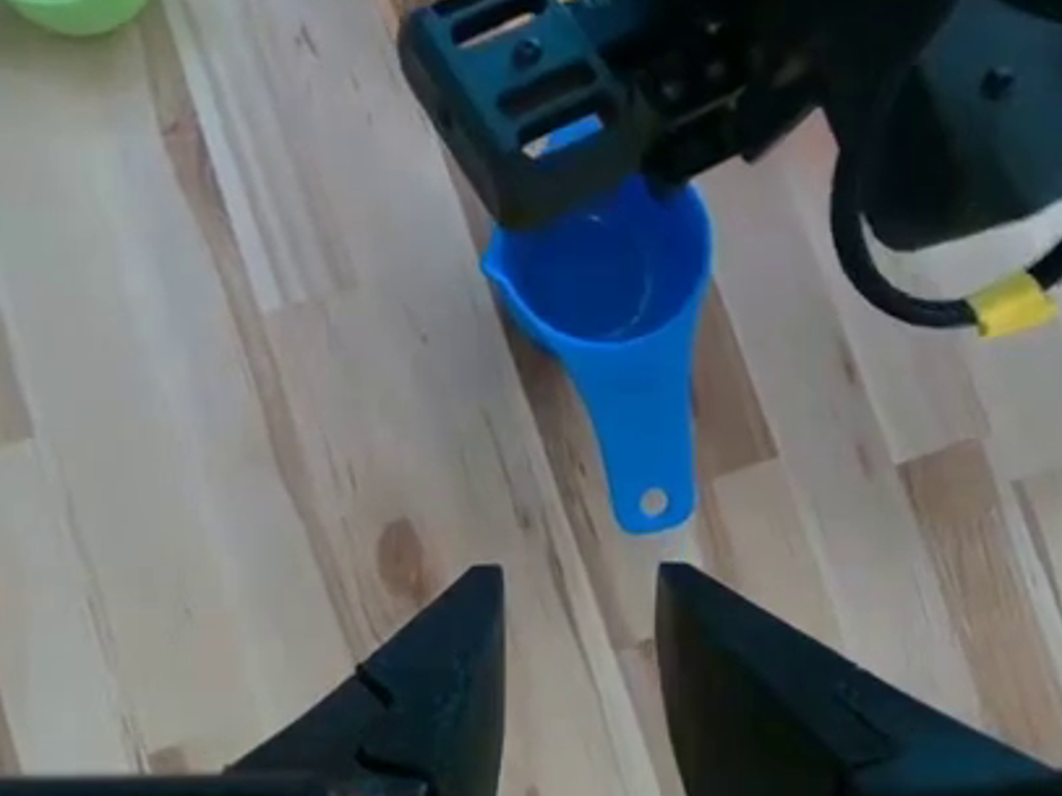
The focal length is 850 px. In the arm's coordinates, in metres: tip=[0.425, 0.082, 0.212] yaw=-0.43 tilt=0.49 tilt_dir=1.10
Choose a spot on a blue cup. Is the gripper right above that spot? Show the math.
Blue cup: at (601, 277)
Spot straight below the gripper: (529, 575)
Error right in the picture ≈ 0.026 m
Error up in the picture ≈ 0.110 m
Picture right, in the arm's axes = (cos(yaw), sin(yaw)) = (cos(-0.43), sin(-0.43)) = (0.909, -0.417)
Picture up, in the arm's axes = (-sin(yaw), cos(yaw)) = (0.417, 0.909)
Move = error right * picture right + error up * picture up = 0.026 * (0.909, -0.417) + 0.110 * (0.417, 0.909) = (0.070, 0.089) m
Target = tip + move = (0.425, 0.082) + (0.070, 0.089) = (0.495, 0.171) m
Length of the move = sqrt(0.070^2 + 0.089^2) = 0.113 m
Lined up (within 0.02 m)? 0.113 >= 0.02, so no
